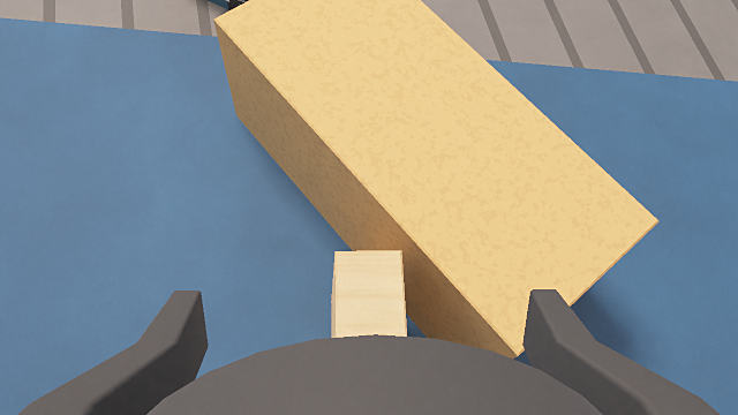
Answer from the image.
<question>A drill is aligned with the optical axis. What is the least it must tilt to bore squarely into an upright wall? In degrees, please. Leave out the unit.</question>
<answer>65</answer>
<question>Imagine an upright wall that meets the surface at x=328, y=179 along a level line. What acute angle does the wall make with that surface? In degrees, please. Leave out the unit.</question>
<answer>0</answer>
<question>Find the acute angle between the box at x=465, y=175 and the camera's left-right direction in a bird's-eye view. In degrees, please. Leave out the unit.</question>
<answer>50</answer>
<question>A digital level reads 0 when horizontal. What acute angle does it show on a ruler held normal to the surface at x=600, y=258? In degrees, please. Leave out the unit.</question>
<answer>90</answer>
